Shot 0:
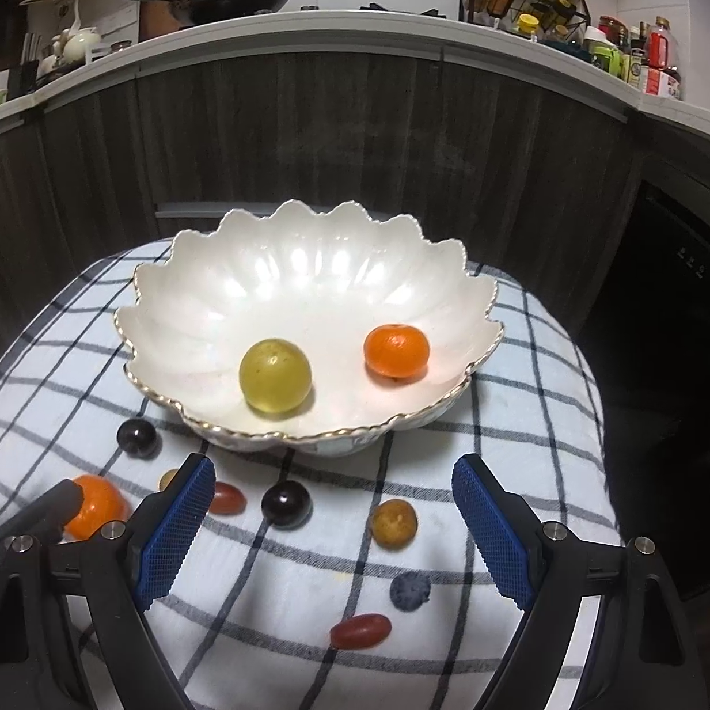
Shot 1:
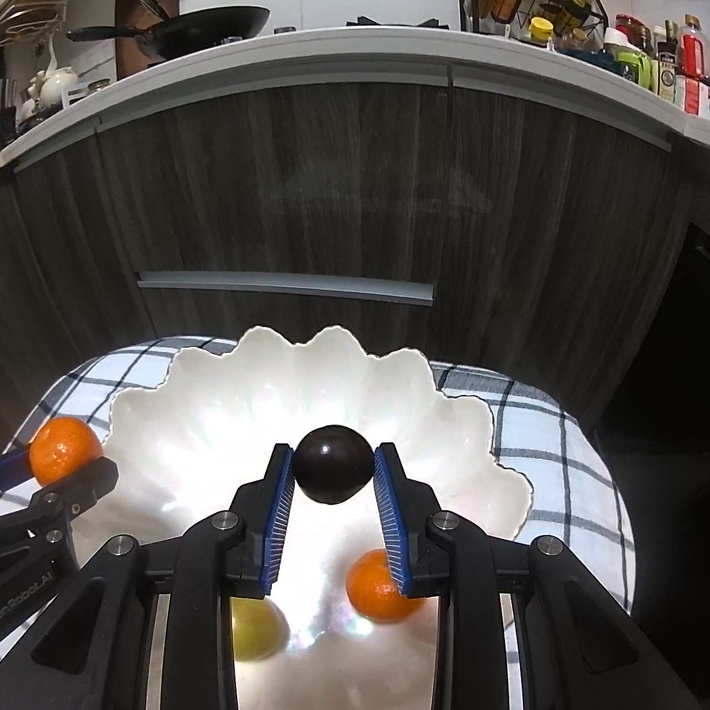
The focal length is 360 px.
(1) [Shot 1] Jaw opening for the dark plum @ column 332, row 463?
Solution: Around 2.8 cm across.
